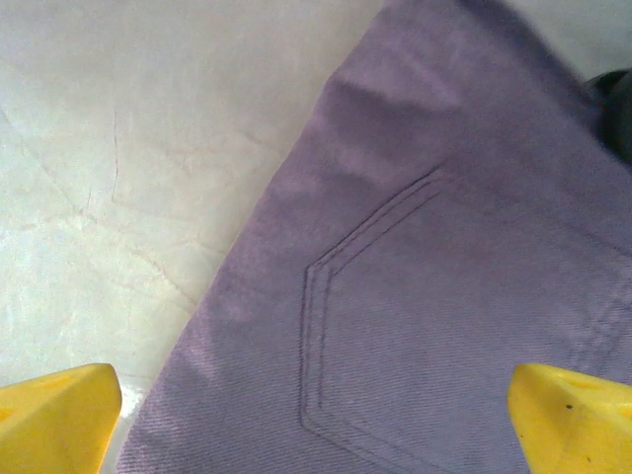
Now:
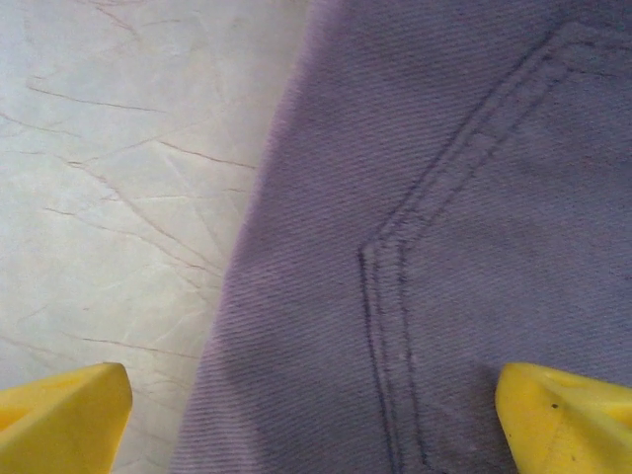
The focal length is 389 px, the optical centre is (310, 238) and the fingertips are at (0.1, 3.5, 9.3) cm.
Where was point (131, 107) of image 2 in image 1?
[180, 218]
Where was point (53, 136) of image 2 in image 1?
[125, 233]
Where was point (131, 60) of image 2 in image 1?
[184, 187]
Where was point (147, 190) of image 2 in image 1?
[185, 273]
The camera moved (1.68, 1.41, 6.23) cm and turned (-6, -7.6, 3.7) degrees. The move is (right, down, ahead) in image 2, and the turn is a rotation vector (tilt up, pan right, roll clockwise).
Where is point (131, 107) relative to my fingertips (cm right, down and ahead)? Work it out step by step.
Match in image 1: (180, 218)
Lens distortion: small
Without the rotation = (180, 218) rotated by (6, 7.6, -3.7) degrees = (232, 185)
Shift in x = 232 - 131 = 101 px
Pixels from centre = 232 - 310 = -78 px
Depth = (focal length × move right - pixels from centre × move ahead) / shift = (389 × 1.68 - (-78) × 6.23) / 101 = (653.52 - (-485.94)) / 101 = 1139.46 / 101 = 11.3 cm
Right of the camera = (x - centre x) × depth / focal length = (131 - 310) × 11.3 / 389 = -5.2 cm
Down from the camera = (y - centre y) × depth / focal length = (107 - 238) × 11.3 / 389 = -3.8 cm
Offset = (right, down, depth) - fingertips = (-5.2, -3.8, 11.3) - (0.1, 3.5, 9.3) = (-5.3, -7.3, 2.0) cm
Between the fingers? no
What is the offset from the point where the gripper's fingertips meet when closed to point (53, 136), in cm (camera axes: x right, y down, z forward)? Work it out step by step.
Match in image 1: (125, 233)
Lens distortion: small
Without the rotation = (125, 233) rotated by (6, 7.6, -3.7) degrees = (183, 203)
Shift in x = 183 - 53 = 130 px
Pixels from centre = 183 - 310 = -127 px
Depth = (focal length × move right - pixels from centre × move ahead) / shift = (389 × 1.68 - (-127) × 6.23) / 130 = (653.52 - (-791.21)) / 130 = 1444.73 / 130 = 11.1 cm
Right of the camera = (x - centre x) × depth / focal length = (53 - 310) × 11.1 / 389 = -7.3 cm
Down from the camera = (y - centre y) × depth / focal length = (136 - 238) × 11.1 / 389 = -2.9 cm
Offset = (right, down, depth) - fingertips = (-7.3, -2.9, 11.1) - (0.1, 3.5, 9.3) = (-7.4, -6.4, 1.8) cm
Between the fingers? no
